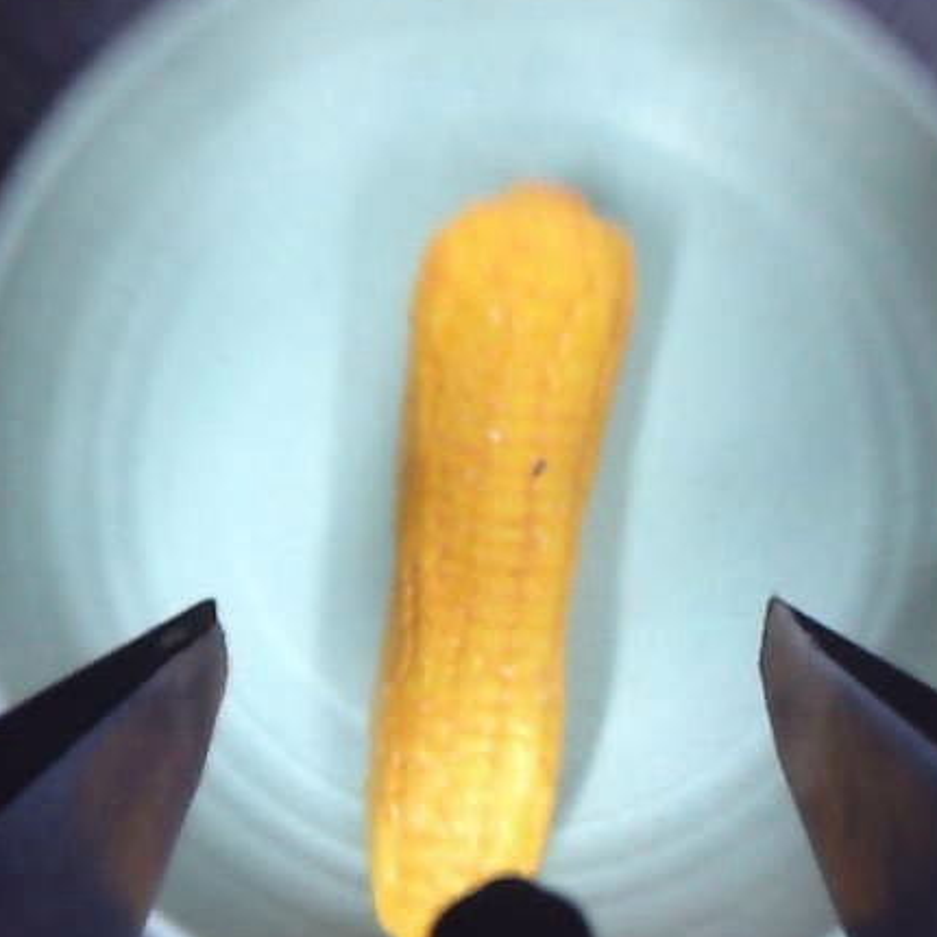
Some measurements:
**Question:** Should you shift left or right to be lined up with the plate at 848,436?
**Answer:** right

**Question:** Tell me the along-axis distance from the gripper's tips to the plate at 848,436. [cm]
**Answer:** approximately 6.8 centimeters

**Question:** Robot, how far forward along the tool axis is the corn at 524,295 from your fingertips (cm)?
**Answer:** approximately 4.4 centimeters

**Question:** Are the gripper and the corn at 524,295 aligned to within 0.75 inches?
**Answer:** no

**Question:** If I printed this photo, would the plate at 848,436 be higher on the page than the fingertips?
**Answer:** yes

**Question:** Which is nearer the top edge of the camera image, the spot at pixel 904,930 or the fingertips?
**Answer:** the fingertips

